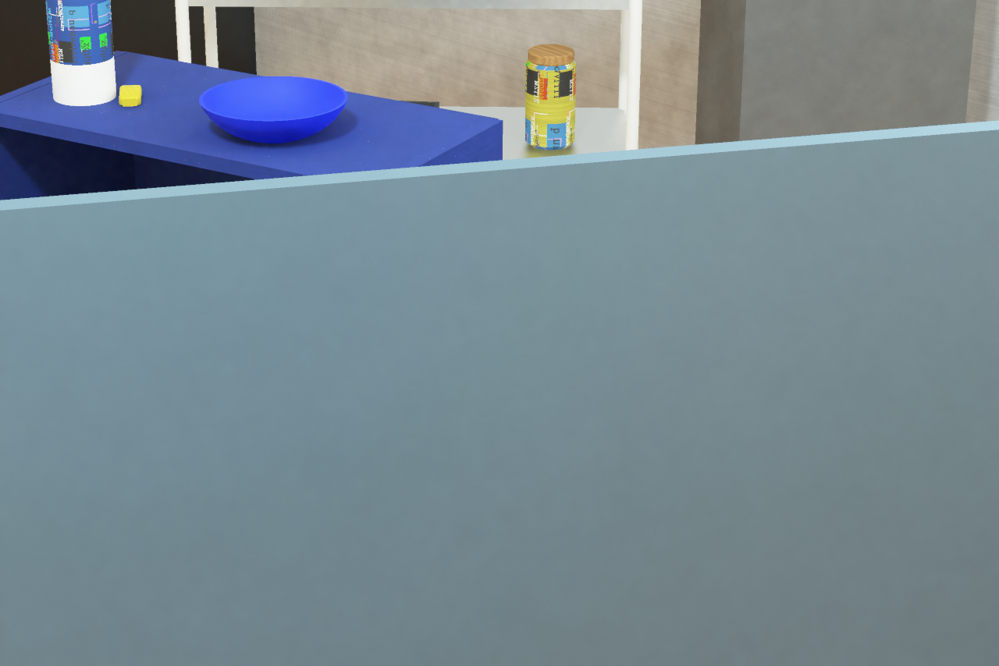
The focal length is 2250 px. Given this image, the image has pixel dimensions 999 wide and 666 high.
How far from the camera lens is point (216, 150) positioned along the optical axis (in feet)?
6.622

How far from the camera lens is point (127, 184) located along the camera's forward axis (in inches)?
92.23

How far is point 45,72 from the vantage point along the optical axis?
18.639 ft

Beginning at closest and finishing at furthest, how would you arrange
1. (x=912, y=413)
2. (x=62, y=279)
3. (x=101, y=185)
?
(x=62, y=279) → (x=912, y=413) → (x=101, y=185)

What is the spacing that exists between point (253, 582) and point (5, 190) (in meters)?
0.681

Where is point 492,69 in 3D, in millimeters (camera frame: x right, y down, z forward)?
(-18, -642, 5474)

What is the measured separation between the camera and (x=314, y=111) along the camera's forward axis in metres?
2.089

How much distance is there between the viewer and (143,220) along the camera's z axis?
1.523 meters

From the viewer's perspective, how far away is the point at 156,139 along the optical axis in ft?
6.705

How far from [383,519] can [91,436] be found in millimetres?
227

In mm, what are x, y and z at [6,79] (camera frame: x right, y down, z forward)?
(-1230, -632, 5605)

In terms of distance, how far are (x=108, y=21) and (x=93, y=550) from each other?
2.255ft

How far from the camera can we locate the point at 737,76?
4.074 meters

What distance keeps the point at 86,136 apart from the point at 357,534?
595 millimetres

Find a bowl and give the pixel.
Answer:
(274, 108)

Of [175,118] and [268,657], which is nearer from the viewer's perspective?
[268,657]

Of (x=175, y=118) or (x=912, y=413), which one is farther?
(x=175, y=118)

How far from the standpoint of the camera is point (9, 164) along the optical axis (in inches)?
85.55
